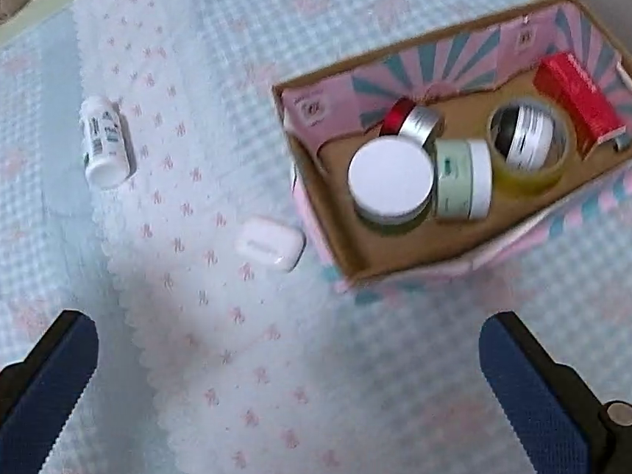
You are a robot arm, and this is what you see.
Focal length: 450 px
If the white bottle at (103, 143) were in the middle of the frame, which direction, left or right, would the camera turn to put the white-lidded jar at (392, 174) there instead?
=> Right
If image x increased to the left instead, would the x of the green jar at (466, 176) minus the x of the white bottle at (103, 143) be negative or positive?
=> Negative
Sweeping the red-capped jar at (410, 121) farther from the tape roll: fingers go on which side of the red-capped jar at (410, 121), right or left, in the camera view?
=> Right
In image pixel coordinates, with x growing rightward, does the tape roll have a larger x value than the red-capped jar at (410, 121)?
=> Yes
